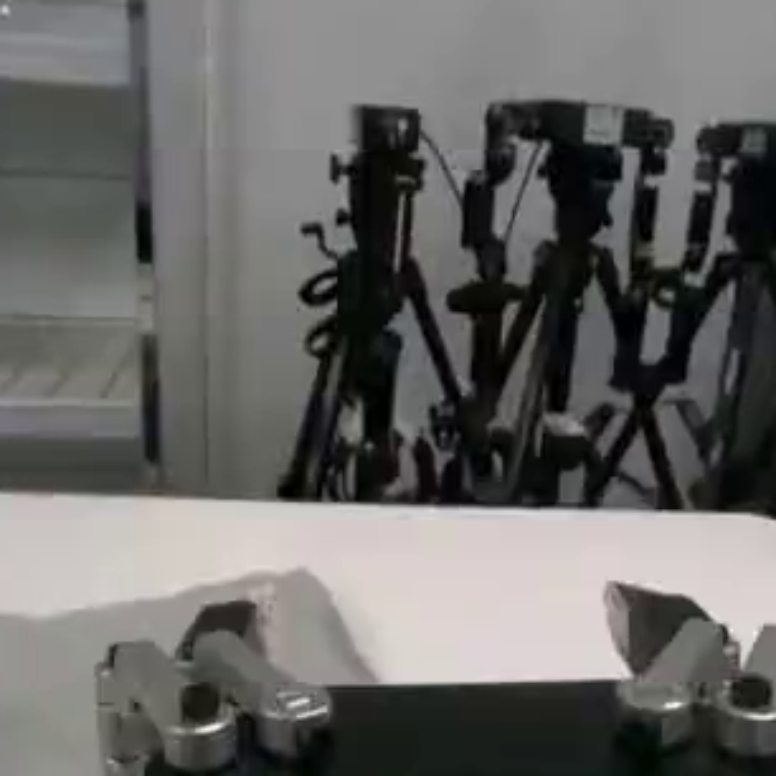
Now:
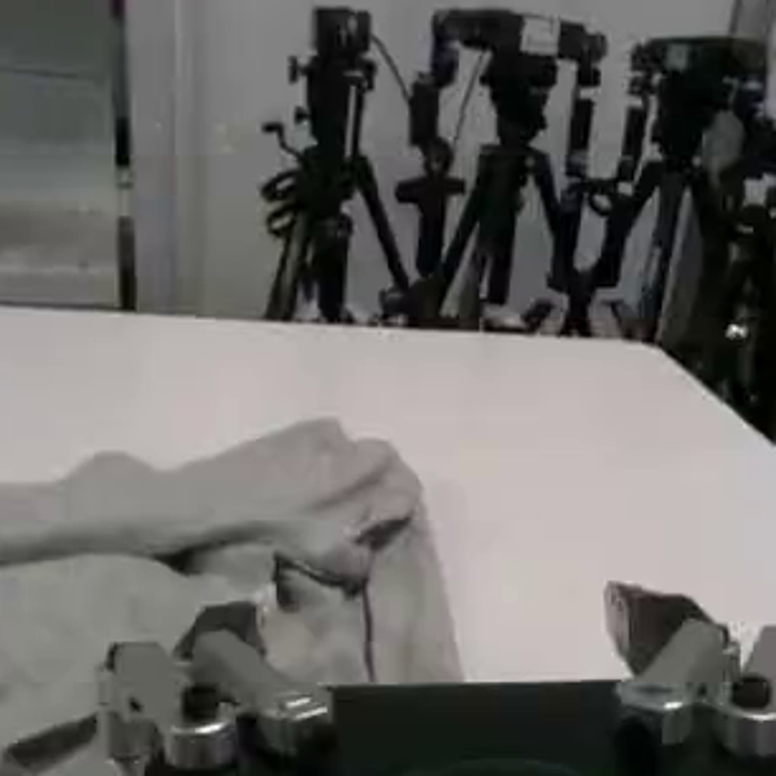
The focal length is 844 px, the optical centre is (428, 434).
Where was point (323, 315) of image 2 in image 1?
[367, 436]
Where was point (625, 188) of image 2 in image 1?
[692, 279]
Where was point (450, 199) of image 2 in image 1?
[507, 306]
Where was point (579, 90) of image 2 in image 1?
[643, 177]
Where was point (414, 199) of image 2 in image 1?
[468, 309]
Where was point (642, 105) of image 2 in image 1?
[711, 190]
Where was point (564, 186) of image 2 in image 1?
[628, 281]
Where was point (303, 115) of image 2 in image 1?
[344, 218]
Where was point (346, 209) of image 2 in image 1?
[392, 324]
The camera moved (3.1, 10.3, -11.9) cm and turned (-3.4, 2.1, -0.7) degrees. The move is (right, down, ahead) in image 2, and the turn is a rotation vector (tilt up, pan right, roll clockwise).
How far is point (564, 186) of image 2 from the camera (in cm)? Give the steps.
In image 1: (628, 281)
Lens distortion: small
Corrected for the turn = (628, 281) rotated by (3.4, -2.1, 0.7) degrees = (600, 232)
Shift in y = 232 - 186 = 46 px
Pixels from centre = 232 - 434 = -202 px
Depth = (focal length * move down - pixels from centre * move ahead) / shift = (844 * 10.3 - (-202) * (-11.9)) / 46 = (8693.2 - 2403.8) / 46 = 6289.4 / 46 = 136.7 cm
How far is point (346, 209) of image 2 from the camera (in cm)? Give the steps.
In image 1: (392, 324)
Lens distortion: small
Corrected for the turn = (392, 324) rotated by (3.4, -2.1, 0.7) degrees = (362, 272)
Shift in y = 272 - 209 = 63 px
Pixels from centre = 272 - 434 = -162 px
Depth = (focal length * move down - pixels from centre * move ahead) / shift = (844 * 10.3 - (-162) * (-11.9)) / 63 = (8693.2 - 1927.8) / 63 = 6765.4 / 63 = 107.4 cm
